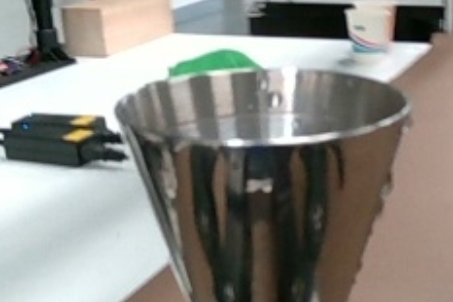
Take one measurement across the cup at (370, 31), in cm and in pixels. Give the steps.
Actual span ~ 9.3 cm
Edges: (370, 2), (370, 57)
Span in pixels = 57 - 2 = 55 px
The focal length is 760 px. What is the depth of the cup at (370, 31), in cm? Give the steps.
Distance from the camera = focal length * actual span / span in pixels = 760 * 9.3 / 55 = 128.5 cm
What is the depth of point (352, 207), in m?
0.111
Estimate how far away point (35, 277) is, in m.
0.584
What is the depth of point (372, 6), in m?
1.304
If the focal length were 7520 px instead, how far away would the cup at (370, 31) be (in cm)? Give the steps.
Distance from the camera = focal length * actual span / span in pixels = 7520 * 9.3 / 55 = 1271.6 cm
